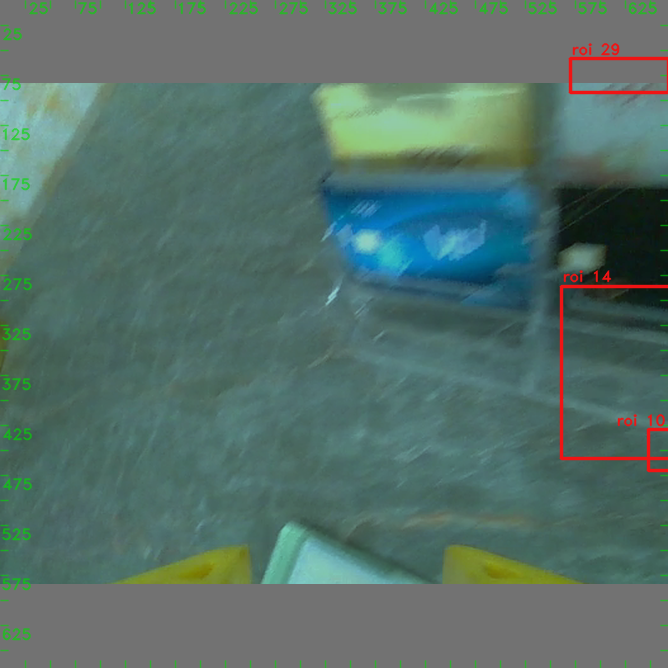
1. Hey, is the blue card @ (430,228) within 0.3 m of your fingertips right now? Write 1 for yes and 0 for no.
1
